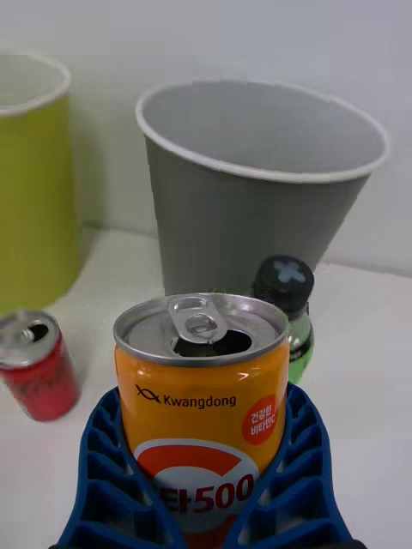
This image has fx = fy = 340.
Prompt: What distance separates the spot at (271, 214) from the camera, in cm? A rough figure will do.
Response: The camera is 23 cm from the spot at (271, 214).

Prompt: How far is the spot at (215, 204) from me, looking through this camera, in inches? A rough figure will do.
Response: 9 in or so.

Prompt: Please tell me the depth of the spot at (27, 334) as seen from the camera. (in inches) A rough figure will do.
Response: It's 10 in away.

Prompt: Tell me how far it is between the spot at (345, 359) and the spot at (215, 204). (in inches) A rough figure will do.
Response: About 10 in apart.

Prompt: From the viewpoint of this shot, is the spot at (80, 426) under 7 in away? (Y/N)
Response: N.

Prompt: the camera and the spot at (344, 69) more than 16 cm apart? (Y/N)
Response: Y.

